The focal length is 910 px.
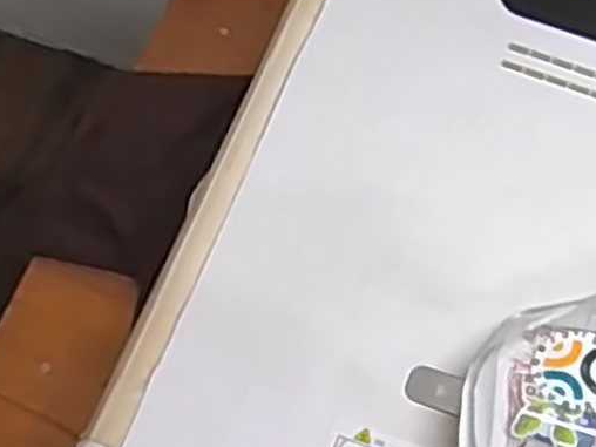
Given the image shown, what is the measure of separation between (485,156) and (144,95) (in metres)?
0.310

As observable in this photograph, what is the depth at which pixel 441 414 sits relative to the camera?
21.94 inches

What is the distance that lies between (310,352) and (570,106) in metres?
0.253

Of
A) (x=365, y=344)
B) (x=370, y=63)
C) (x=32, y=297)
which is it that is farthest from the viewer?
(x=32, y=297)

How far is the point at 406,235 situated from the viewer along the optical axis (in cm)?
60.3

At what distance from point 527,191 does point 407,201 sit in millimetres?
82

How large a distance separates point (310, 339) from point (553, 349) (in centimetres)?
15.5

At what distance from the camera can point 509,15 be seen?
666 millimetres

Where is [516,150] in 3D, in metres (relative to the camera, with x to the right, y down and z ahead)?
(0.151, -0.050, 0.620)

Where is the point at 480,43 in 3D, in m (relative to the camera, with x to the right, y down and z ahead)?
(0.131, -0.129, 0.654)

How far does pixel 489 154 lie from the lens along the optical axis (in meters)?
0.620

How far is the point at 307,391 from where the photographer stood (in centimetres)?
57.6

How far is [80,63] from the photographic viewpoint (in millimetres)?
1821

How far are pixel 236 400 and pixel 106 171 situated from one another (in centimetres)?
28.9

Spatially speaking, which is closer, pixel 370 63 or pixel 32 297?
pixel 370 63

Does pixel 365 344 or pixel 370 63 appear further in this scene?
pixel 370 63

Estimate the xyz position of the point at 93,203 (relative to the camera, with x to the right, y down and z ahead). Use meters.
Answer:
(-0.166, -0.015, 0.792)

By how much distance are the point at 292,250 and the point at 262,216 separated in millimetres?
32

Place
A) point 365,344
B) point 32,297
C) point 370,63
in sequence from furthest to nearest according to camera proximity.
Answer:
point 32,297, point 370,63, point 365,344

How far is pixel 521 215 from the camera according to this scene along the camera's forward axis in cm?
60.2

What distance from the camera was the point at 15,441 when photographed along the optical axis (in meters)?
0.746

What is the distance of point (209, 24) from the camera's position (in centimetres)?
88.5

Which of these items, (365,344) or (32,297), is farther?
(32,297)
